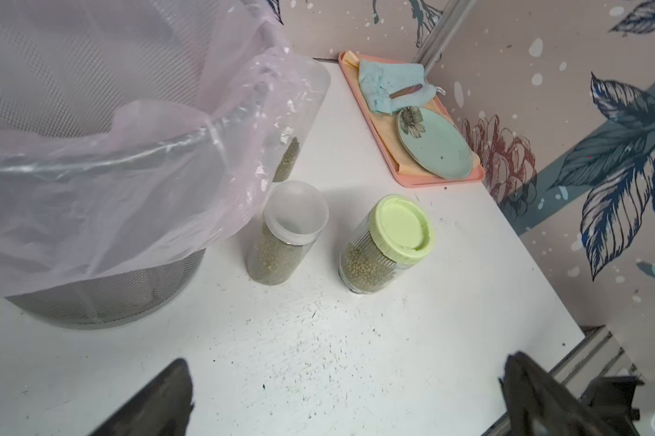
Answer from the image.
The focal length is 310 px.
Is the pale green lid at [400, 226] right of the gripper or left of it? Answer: Right, as far as I can tell.
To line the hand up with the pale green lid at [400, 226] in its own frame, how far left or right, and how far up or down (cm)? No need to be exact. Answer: Go 7 cm to the right and 11 cm down.
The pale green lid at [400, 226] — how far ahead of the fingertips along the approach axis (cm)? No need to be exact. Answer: 25 cm in the pointing direction.
